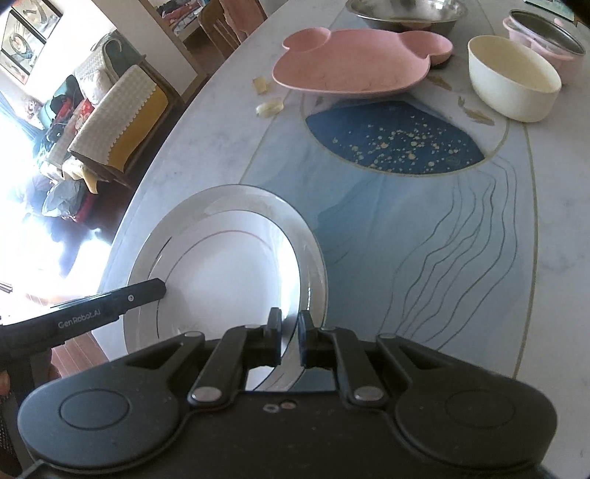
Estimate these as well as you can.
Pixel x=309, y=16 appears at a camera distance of 0.409 meters.
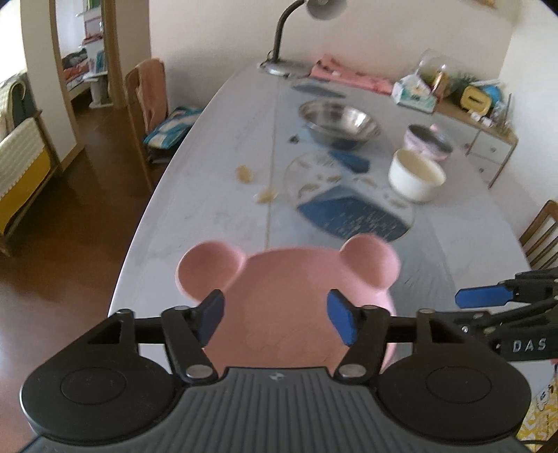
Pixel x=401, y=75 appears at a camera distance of 1.032 meters.
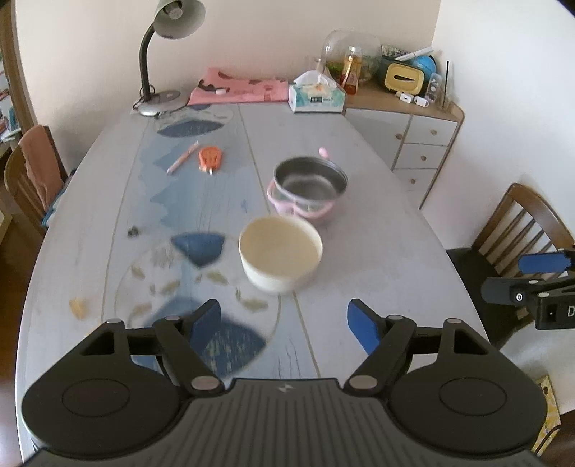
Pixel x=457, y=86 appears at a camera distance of 0.882 meters.
